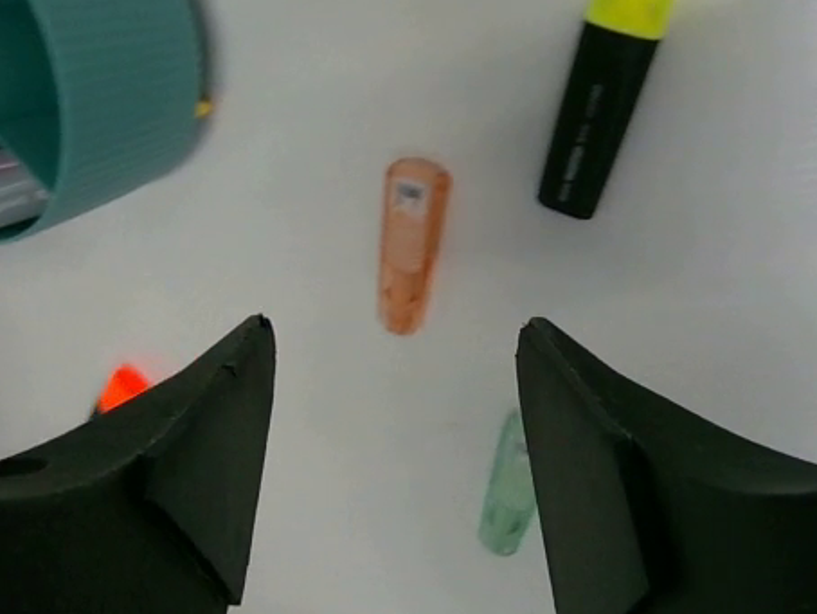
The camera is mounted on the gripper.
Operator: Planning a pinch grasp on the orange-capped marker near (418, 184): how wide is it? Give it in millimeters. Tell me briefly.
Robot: I'd put it at 25 mm.
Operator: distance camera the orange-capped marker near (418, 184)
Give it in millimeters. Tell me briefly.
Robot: Roughly 298 mm.
